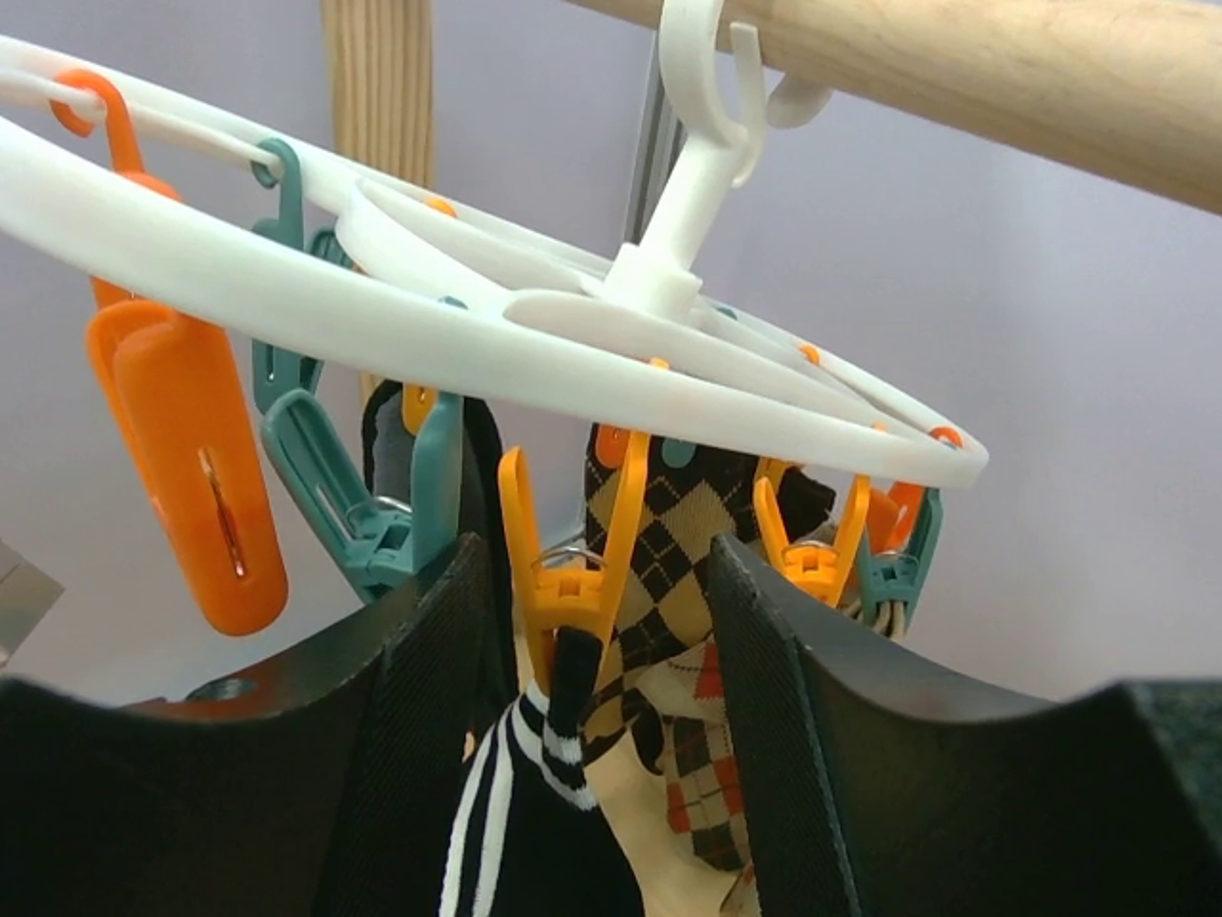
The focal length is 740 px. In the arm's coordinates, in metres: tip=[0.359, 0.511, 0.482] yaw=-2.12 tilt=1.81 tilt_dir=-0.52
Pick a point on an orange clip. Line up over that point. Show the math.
Orange clip: pixel (569, 597)
Going straight down, the gripper lands at: (595, 565)
Error right in the picture ≈ -0.005 m
Error up in the picture ≈ -0.005 m
Picture right, in the arm's axes = (cos(yaw), sin(yaw)) = (cos(-2.12), sin(-2.12)) = (-0.522, -0.853)
Picture up, in the arm's axes = (-sin(yaw), cos(yaw)) = (0.853, -0.522)
Move = error right × picture right + error up × picture up = -0.005 × (-0.522, -0.853) + (-0.005) × (0.853, -0.522) = (-0.002, 0.007) m
Goal = tip + move = (0.359, 0.511) + (-0.002, 0.007) = (0.357, 0.518) m
Length of the move = √((-0.002)² + 0.007²) = 0.007 m
Lined up before the move (within 0.02 m)? 0.007 < 0.02, so yes
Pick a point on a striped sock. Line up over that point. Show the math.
Striped sock: pixel (533, 805)
Going straight down, the gripper lands at: (595, 565)
Error right in the picture ≈ -0.007 m
Error up in the picture ≈ -0.024 m
Picture right, in the arm's axes = (cos(yaw), sin(yaw)) = (cos(-2.12), sin(-2.12)) = (-0.522, -0.853)
Picture up, in the arm's axes = (-sin(yaw), cos(yaw)) = (0.853, -0.522)
Move = error right × picture right + error up × picture up = -0.007 × (-0.522, -0.853) + (-0.024) × (0.853, -0.522) = (-0.017, 0.018) m
Goal = tip + move = (0.359, 0.511) + (-0.017, 0.018) = (0.342, 0.529) m
Length of the move = √((-0.017)² + 0.018²) = 0.025 m
Lined up before the move (within 0.02 m)? 0.025 ≥ 0.02, so no
